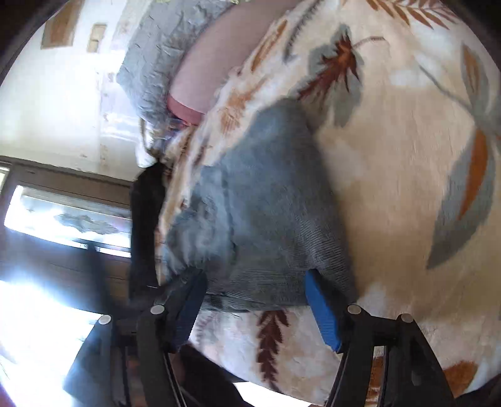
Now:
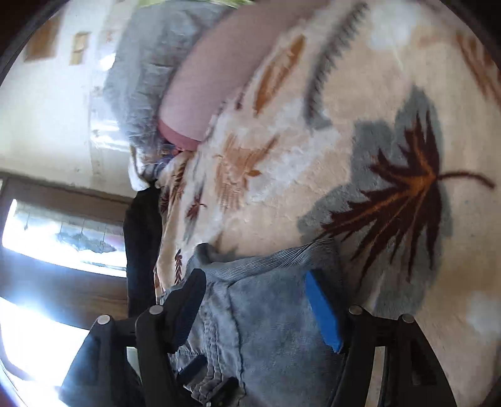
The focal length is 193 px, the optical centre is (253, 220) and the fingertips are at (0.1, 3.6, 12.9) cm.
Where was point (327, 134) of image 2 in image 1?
[295, 60]
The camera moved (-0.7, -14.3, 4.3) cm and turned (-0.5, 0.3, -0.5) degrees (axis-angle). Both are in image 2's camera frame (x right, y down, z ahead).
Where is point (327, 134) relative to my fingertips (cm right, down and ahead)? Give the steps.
Same point in image 1: (295, 60)
Lens distortion: too large to triangulate
Estimated depth: about 14.6 cm
Right of the camera: about 6.4 cm
Down from the camera: about -7.4 cm
Offset = (right, down, depth) - fingertips = (6.4, -7.4, 14.6) - (0.1, 3.6, 12.9) = (6.3, -11.0, 1.7) cm
Between the fingers? no
